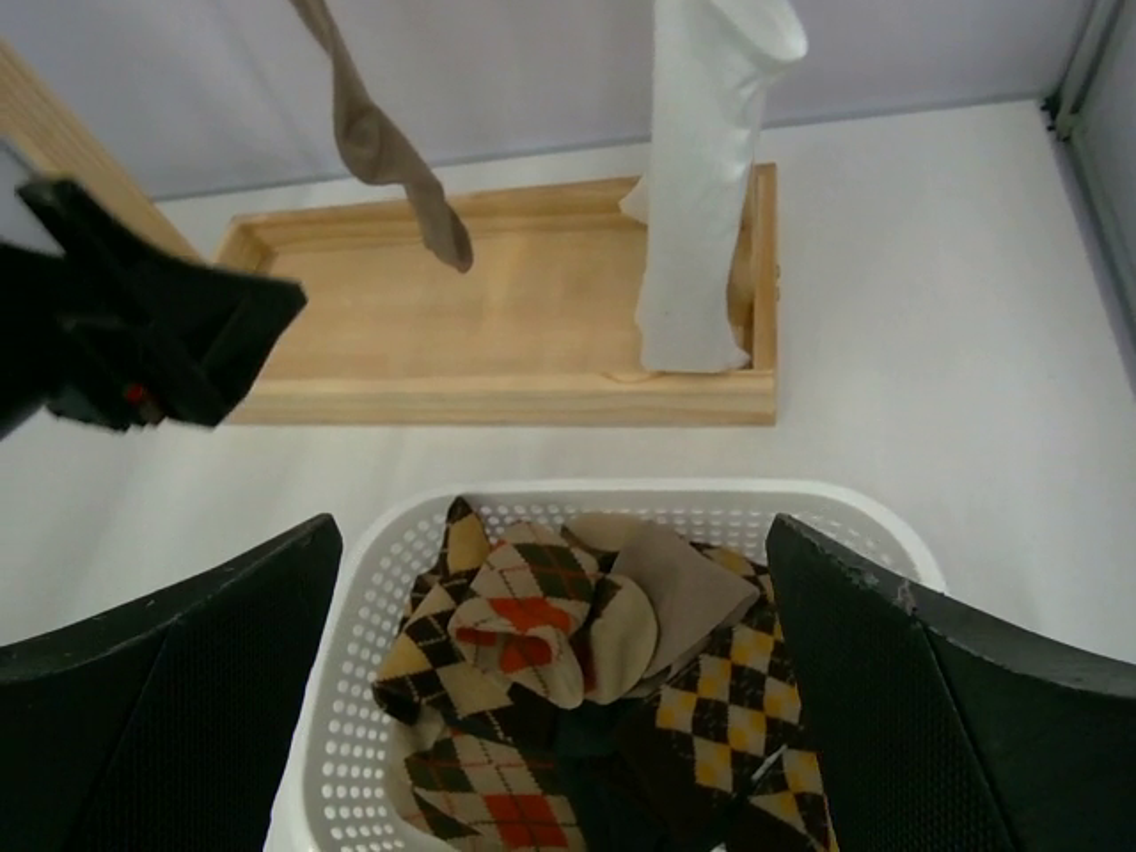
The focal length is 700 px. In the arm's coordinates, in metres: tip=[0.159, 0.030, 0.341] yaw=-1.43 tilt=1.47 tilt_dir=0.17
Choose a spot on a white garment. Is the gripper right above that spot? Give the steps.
White garment: pixel (719, 48)
Going straight down, the gripper lands at: (681, 753)
Gap right in the image ≈ 0.060 m
Gap up in the image ≈ 0.210 m
Image right, in the arm's axes = (cos(yaw), sin(yaw)) = (cos(-1.43), sin(-1.43)) = (0.140, -0.990)
Image up, in the arm's axes = (-sin(yaw), cos(yaw)) = (0.990, 0.140)
Move = gap right × image right + gap up × image up = 0.060 × (0.140, -0.990) + 0.210 × (0.990, 0.140) = (0.216, -0.030) m
Goal = tip + move = (0.159, 0.030) + (0.216, -0.030) = (0.375, 0.000) m
Distance to move = √(0.216² + (-0.030)²) = 0.218 m
Lined up (within 0.02 m)? 0.218 ≥ 0.02, so no
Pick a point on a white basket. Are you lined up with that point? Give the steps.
White basket: pixel (332, 808)
Going straight down, the gripper lands at: (681, 753)
Gap right in the image ≈ -0.197 m
Gap up in the image ≈ -0.025 m
Image right, in the arm's axes = (cos(yaw), sin(yaw)) = (cos(-1.43), sin(-1.43)) = (0.140, -0.990)
Image up, in the arm's axes = (-sin(yaw), cos(yaw)) = (0.990, 0.140)
Move = gap right × image right + gap up × image up = -0.197 × (0.140, -0.990) + (-0.025) × (0.990, 0.140) = (-0.052, 0.192) m
Goal = tip + move = (0.159, 0.030) + (-0.052, 0.192) = (0.107, 0.222) m
Distance to move = √((-0.052)² + 0.192²) = 0.199 m
Lined up (within 0.02 m)? 0.199 ≥ 0.02, so no
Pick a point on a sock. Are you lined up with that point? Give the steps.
Sock: pixel (377, 151)
Going straight down, the gripper lands at: (681, 753)
Gap right in the image ≈ -0.132 m
Gap up in the image ≈ 0.301 m
Image right, in the arm's axes = (cos(yaw), sin(yaw)) = (cos(-1.43), sin(-1.43)) = (0.140, -0.990)
Image up, in the arm's axes = (-sin(yaw), cos(yaw)) = (0.990, 0.140)
Move = gap right × image right + gap up × image up = -0.132 × (0.140, -0.990) + 0.301 × (0.990, 0.140) = (0.280, 0.173) m
Goal = tip + move = (0.159, 0.030) + (0.280, 0.173) = (0.439, 0.203) m
Distance to move = √(0.280² + 0.173²) = 0.329 m
Lined up (within 0.02 m)? 0.329 ≥ 0.02, so no
